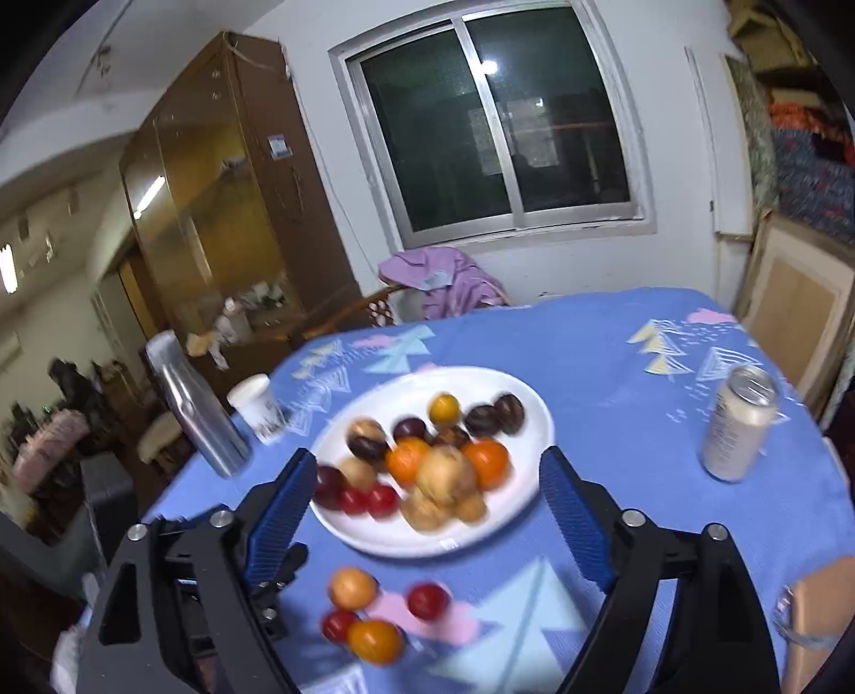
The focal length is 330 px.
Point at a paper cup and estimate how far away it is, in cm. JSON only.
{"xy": [254, 401], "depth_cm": 41.9}
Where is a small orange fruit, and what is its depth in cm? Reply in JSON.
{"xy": [405, 458], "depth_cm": 29.7}
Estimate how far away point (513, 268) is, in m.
1.322
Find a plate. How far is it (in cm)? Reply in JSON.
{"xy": [405, 396], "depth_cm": 42.8}
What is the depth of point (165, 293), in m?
1.502
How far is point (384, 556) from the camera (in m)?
0.255
